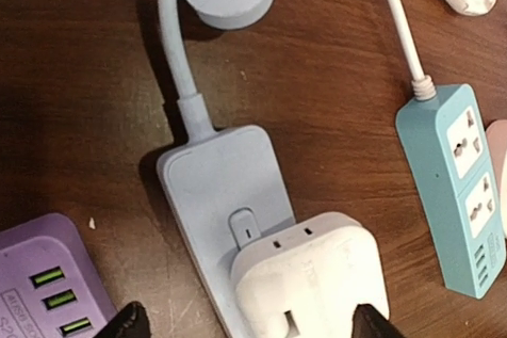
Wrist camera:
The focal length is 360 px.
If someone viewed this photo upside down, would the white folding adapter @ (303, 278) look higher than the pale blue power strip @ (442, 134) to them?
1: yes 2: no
1: yes
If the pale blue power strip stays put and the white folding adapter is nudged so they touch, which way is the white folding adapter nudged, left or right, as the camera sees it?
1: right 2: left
1: right
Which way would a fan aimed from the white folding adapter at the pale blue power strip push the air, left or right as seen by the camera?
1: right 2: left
1: right
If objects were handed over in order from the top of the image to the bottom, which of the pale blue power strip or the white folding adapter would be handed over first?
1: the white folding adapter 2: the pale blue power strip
2: the pale blue power strip
